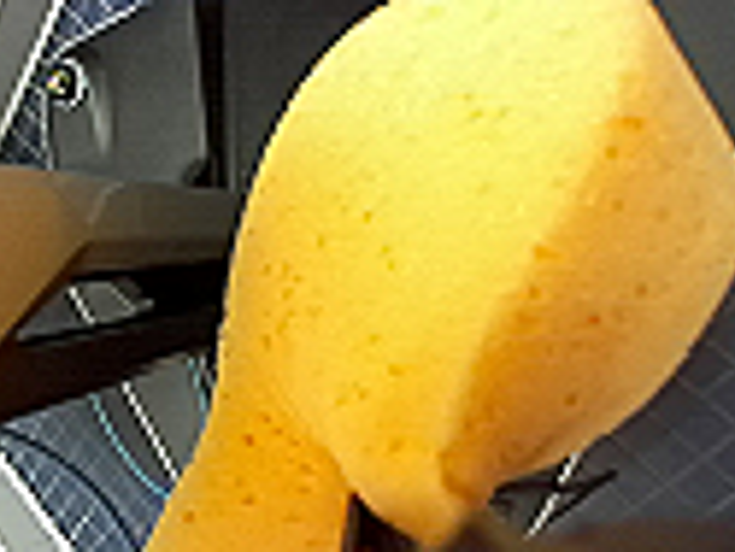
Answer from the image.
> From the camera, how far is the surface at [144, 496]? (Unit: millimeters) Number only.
930
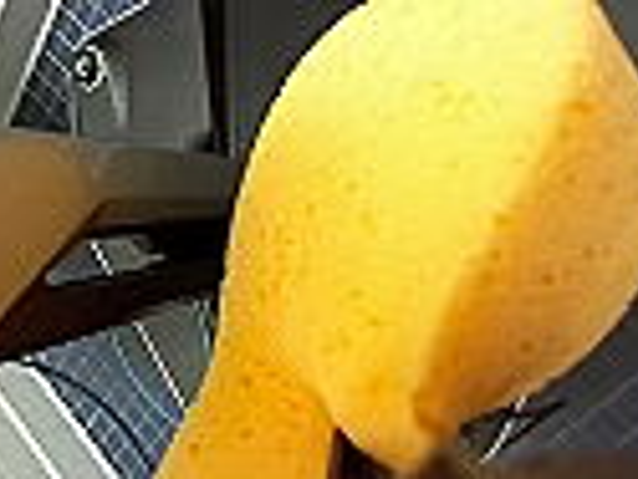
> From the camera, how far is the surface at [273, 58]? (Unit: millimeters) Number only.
500
